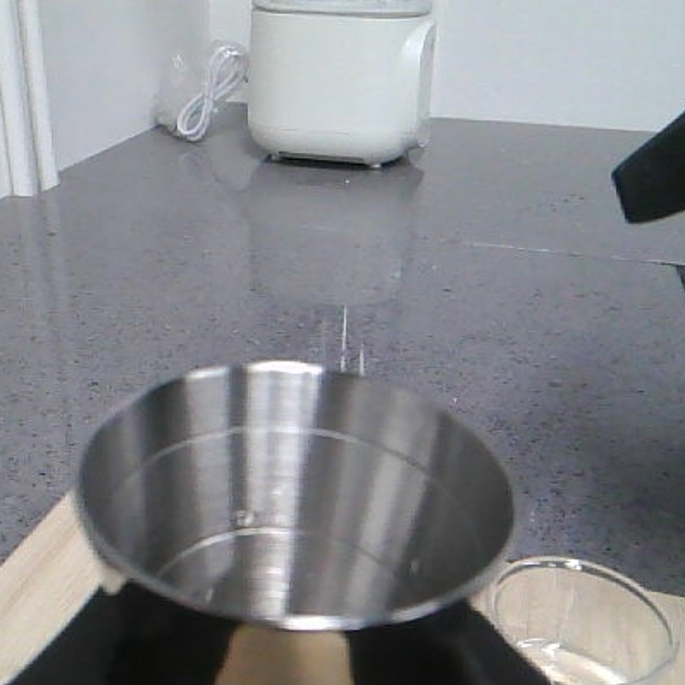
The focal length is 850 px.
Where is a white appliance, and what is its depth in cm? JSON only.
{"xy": [343, 76], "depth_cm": 95.0}
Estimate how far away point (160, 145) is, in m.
1.08
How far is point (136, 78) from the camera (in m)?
1.09
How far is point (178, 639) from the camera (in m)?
0.08
